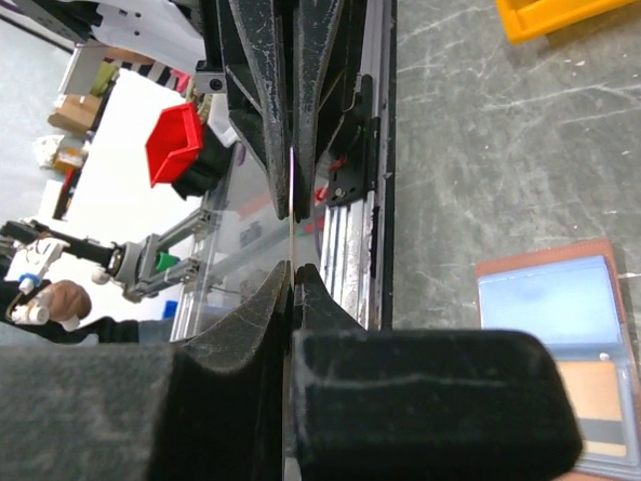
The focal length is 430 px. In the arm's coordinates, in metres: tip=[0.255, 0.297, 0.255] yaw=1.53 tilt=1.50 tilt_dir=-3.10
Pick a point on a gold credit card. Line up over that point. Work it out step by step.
Gold credit card: pixel (590, 383)
Spot straight below the gripper: (584, 371)
Error right in the image ≈ 0.002 m
Error up in the image ≈ -0.008 m
Image right, in the arm's axes = (cos(yaw), sin(yaw)) = (cos(1.53), sin(1.53)) = (0.041, 0.999)
Image up, in the arm's axes = (-sin(yaw), cos(yaw)) = (-0.999, 0.041)
Move = error right × image right + error up × image up = 0.002 × (0.041, 0.999) + (-0.008) × (-0.999, 0.041) = (0.008, 0.002) m
Target = tip + move = (0.255, 0.297) + (0.008, 0.002) = (0.263, 0.299) m
Length of the move = √(0.008² + 0.002²) = 0.008 m
Lined up already (within 0.02 m)? 0.008 < 0.02, so yes
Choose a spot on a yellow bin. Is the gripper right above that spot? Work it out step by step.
Yellow bin: pixel (530, 15)
Spot straight below the gripper: (584, 371)
Error right in the image ≈ 0.063 m (measured in the arm's xy plane; from this camera angle, the point appears left of the landing spot)
Error up in the image ≈ 0.289 m
Image right, in the arm's axes = (cos(yaw), sin(yaw)) = (cos(1.53), sin(1.53)) = (0.041, 0.999)
Image up, in the arm's axes = (-sin(yaw), cos(yaw)) = (-0.999, 0.041)
Move = error right × image right + error up × image up = 0.063 × (0.041, 0.999) + 0.289 × (-0.999, 0.041) = (-0.286, 0.075) m
Target = tip + move = (0.255, 0.297) + (-0.286, 0.075) = (-0.031, 0.372) m
Length of the move = √((-0.286)² + 0.075²) = 0.296 m
Lined up (within 0.02 m)? 0.296 ≥ 0.02, so no
